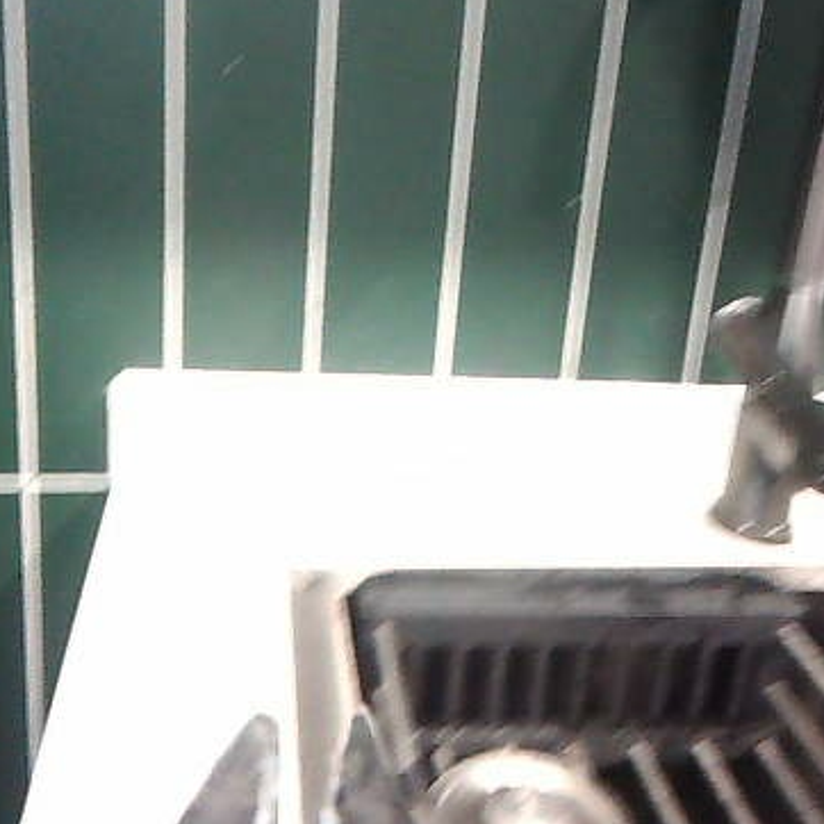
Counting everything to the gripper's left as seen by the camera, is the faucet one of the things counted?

no

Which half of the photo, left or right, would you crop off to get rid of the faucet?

right

